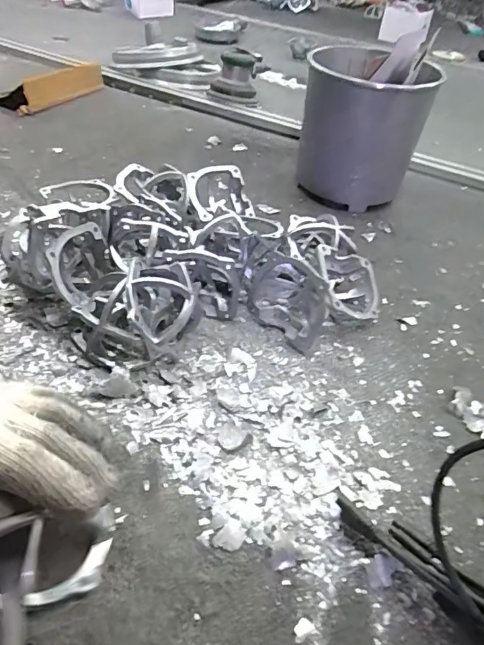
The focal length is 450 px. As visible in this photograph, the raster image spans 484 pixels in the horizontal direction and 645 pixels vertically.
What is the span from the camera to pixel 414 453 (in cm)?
38.3

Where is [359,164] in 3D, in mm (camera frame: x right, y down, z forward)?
(166, -223, 639)

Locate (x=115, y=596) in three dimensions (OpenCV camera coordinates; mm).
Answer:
(-79, 172, 285)

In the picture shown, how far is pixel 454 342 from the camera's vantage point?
1.609 feet

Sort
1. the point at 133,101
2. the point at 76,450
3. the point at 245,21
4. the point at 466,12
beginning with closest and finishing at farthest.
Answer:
the point at 76,450 < the point at 133,101 < the point at 245,21 < the point at 466,12

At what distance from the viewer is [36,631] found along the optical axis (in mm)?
267

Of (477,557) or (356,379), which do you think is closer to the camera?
(477,557)

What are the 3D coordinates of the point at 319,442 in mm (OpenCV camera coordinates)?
(65, 100, 380)

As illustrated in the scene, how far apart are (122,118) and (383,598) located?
89.2 cm

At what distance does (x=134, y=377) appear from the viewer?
412 millimetres

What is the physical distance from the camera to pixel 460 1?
7.042 feet

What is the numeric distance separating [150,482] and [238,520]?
7.2 centimetres

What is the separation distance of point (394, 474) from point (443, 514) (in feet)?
0.144

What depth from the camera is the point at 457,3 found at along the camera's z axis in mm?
2147

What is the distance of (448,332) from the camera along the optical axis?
0.502 meters

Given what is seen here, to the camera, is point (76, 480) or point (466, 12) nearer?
point (76, 480)

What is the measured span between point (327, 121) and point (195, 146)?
0.304m

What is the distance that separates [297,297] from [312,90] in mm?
319

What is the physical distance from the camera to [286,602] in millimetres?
289

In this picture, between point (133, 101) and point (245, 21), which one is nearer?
point (133, 101)

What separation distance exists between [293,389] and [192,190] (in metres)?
0.309

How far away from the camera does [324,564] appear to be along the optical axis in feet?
1.011

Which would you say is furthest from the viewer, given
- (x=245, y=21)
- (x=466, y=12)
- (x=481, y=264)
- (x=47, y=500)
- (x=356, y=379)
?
(x=466, y=12)
